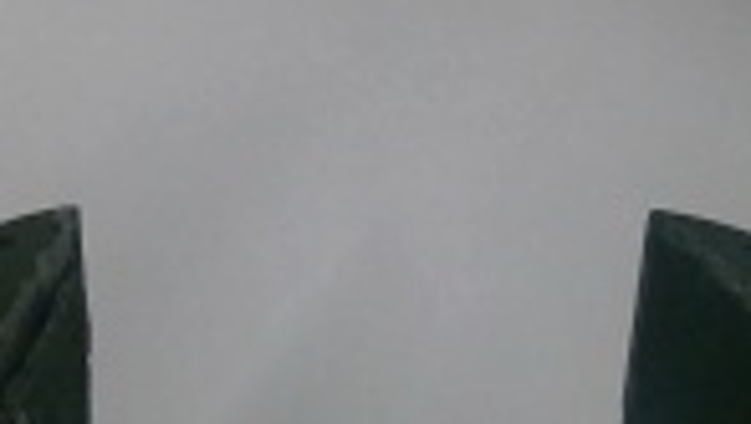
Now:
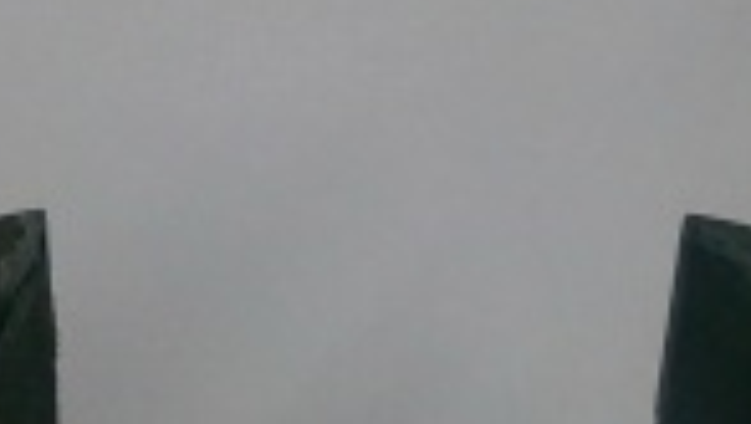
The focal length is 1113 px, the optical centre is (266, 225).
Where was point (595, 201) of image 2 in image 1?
[449, 206]
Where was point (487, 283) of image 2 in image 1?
[340, 302]
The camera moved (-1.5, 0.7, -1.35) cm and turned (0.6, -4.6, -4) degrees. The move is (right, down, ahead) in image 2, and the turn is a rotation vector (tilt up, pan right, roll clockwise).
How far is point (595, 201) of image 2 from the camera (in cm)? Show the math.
Match in image 1: (449, 206)
Lens distortion: small
Corrected for the turn = (449, 206) rotated by (-0.6, 4.6, 4) degrees = (543, 234)
Shift in x = 543 - 595 = -52 px
Pixels from centre = 543 - 266 = 277 px
Depth = (focal length * move right - pixels from centre * move ahead) / shift = (1113 * (-1.5) - 277 * (-1.35)) / (-52) = (-1669.5 - (-373.95)) / (-52) = -1295.55 / (-52) = 24.9 cm
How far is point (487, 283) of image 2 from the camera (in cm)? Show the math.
Match in image 1: (340, 302)
Lens distortion: small
Corrected for the turn = (340, 302) rotated by (-0.6, 4.6, 4) degrees = (424, 323)
Shift in x = 424 - 487 = -63 px
Pixels from centre = 424 - 266 = 158 px
Depth = (focal length * move right - pixels from centre * move ahead) / shift = (1113 * (-1.5) - 158 * (-1.35)) / (-63) = (-1669.5 - (-213.3)) / (-63) = -1456.2 / (-63) = 23.1 cm
